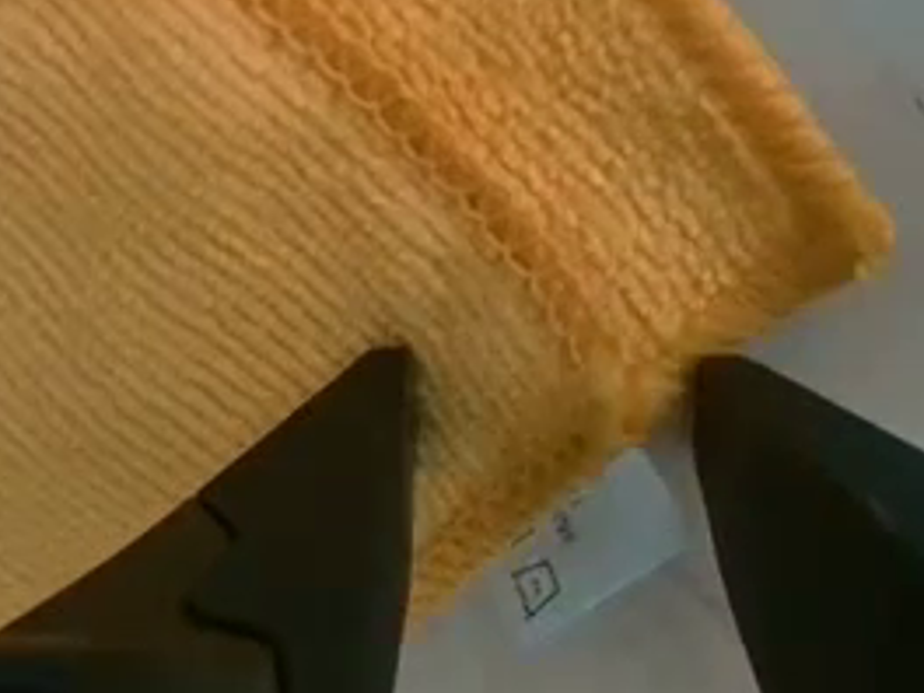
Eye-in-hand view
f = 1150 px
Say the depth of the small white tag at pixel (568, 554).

11.5 cm

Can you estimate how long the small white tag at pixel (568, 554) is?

2.1 cm

